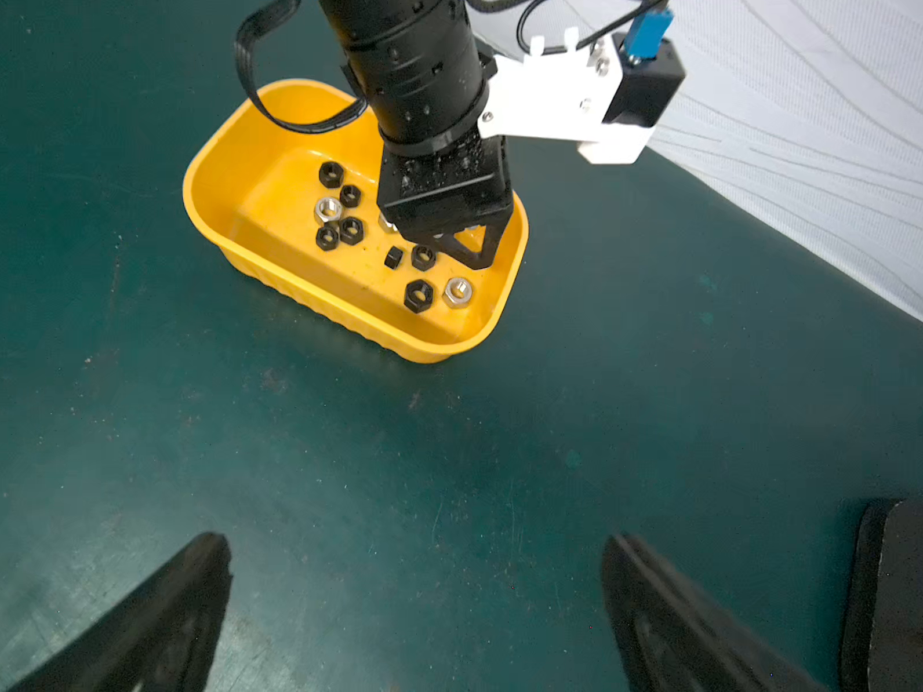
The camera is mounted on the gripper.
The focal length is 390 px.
Question: In gripper-forward terms, how far away is the silver nut near <457, 290> from the tips? Answer in a sentence.
Answer: The remaining forward travel before the fingers are even with the silver nut near <457, 290> is 28 cm.

Question: In gripper-forward terms, how far away is the larger black nut near <422, 261> from the tips? Answer in a sentence.
Answer: The remaining forward travel before the fingers are even with the larger black nut near <422, 261> is 29 cm.

Question: In order to align with the silver nut near <457, 290>, should the arm translate left or right? Answer in a sentence.
Answer: The silver nut near <457, 290> is positioned to the gripper's right.

Question: How far should you strafe to line up with the larger black nut near <422, 261>? Answer in a sentence.
Answer: Compared with the fingertips, the larger black nut near <422, 261> sits off to the side by 1 cm right.

